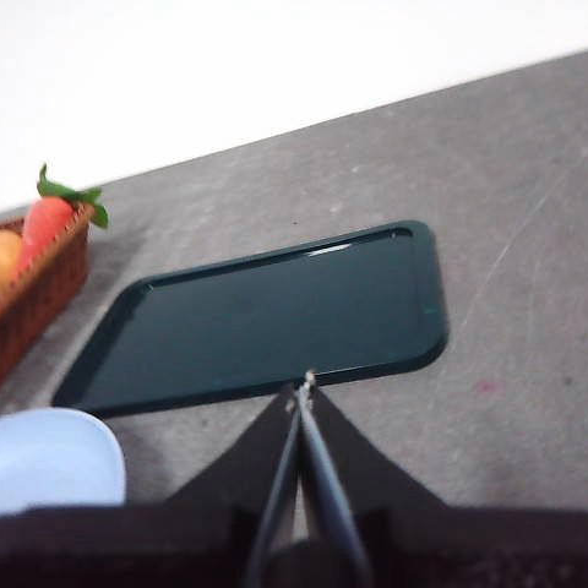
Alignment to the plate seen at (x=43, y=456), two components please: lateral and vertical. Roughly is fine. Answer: Depth aside, aligning with the plate seen at (x=43, y=456) needs a move of 153 mm to the left and 138 mm down.
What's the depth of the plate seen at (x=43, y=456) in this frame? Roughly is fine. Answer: Along the camera's viewing axis, the plate seen at (x=43, y=456) is 329 mm out.
